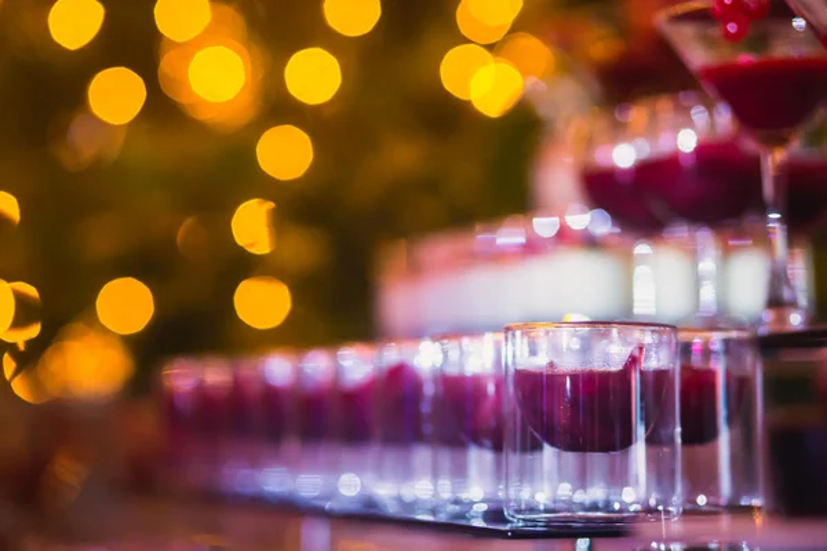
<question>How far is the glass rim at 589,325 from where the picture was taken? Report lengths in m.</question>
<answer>0.700 meters.</answer>
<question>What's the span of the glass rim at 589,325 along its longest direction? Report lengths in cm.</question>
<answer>6.0 centimeters.</answer>
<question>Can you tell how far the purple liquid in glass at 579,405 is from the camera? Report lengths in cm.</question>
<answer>70.0 centimeters.</answer>
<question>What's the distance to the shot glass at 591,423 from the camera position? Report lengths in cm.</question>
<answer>69.9 centimeters.</answer>
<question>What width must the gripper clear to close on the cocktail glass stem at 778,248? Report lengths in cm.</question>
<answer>0.7 centimeters.</answer>
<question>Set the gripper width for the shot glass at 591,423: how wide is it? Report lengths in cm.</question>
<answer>6.0 centimeters.</answer>
